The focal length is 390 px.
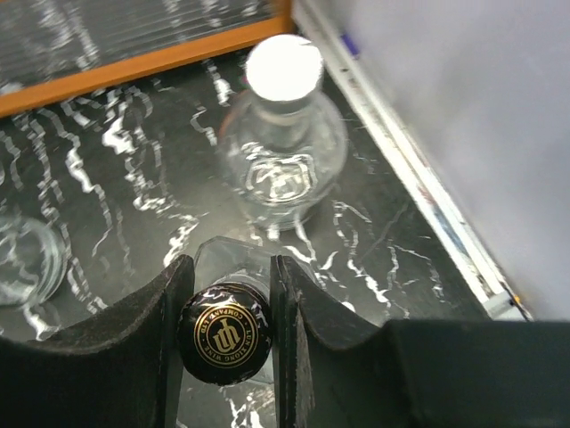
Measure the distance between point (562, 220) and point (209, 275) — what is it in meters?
0.30

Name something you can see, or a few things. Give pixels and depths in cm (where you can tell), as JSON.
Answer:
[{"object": "white-capped clear bottle", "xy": [284, 134]}, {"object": "gold emblem", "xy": [225, 333], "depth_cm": 11.0}, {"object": "drinking glass", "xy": [10, 259]}]

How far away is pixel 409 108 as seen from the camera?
42.3cm

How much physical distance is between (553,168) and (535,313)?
185 millimetres

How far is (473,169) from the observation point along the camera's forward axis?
377 mm

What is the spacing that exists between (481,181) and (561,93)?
0.13m

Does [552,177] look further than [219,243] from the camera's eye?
No

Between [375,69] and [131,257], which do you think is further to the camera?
[375,69]

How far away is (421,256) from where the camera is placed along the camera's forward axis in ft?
1.29

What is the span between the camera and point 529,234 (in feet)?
1.16

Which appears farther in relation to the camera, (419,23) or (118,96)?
(118,96)

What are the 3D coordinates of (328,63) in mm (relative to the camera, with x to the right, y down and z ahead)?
(46, -163, 427)

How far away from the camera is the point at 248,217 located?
39.4cm

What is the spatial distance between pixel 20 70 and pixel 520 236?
1.786 ft

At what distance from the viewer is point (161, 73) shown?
41.7 cm

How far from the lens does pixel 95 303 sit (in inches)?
14.76

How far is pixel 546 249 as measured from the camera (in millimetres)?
343

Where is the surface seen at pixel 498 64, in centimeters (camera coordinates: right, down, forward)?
(15.0, -10.6, 28.5)
